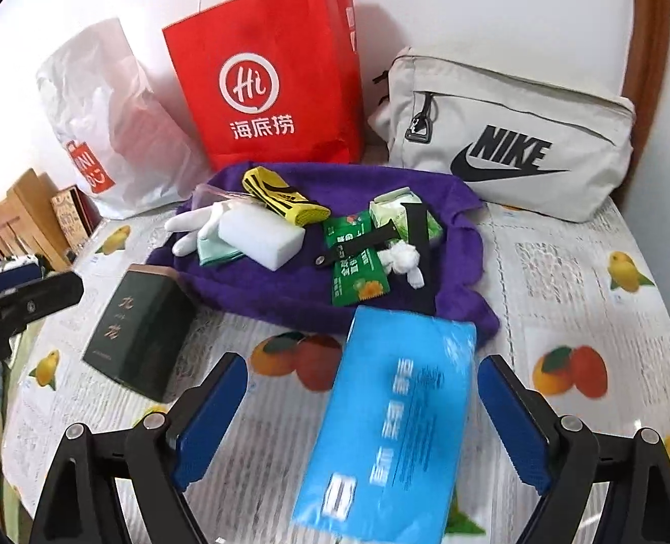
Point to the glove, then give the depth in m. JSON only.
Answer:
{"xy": [194, 226], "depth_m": 0.335}

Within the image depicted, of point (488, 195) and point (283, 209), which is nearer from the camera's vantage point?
point (283, 209)

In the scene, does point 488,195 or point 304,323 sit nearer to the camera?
point 304,323

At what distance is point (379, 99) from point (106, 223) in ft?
1.748

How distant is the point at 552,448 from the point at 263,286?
0.961 ft

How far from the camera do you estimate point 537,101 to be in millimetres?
263

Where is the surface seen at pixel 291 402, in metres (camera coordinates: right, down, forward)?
(-0.037, 0.107, 0.241)

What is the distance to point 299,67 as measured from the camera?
0.997 feet

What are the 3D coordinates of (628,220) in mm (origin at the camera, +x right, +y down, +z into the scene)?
(563, -101, 398)

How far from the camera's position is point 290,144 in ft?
1.278

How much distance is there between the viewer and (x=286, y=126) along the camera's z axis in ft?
1.210

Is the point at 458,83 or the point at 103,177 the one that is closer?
the point at 458,83

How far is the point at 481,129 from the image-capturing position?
0.297 m

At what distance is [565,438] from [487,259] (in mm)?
268

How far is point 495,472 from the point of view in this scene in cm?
17.3

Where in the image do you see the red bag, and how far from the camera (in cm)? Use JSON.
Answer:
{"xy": [270, 78], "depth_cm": 31.9}

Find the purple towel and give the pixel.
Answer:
(265,292)

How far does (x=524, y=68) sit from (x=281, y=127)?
0.314 metres

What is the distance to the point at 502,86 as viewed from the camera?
0.893ft

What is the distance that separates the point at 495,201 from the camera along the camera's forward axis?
0.349 meters

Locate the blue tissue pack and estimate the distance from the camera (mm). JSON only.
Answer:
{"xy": [397, 424], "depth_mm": 163}

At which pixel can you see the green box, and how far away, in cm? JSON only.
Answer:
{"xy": [138, 322], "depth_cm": 23.8}
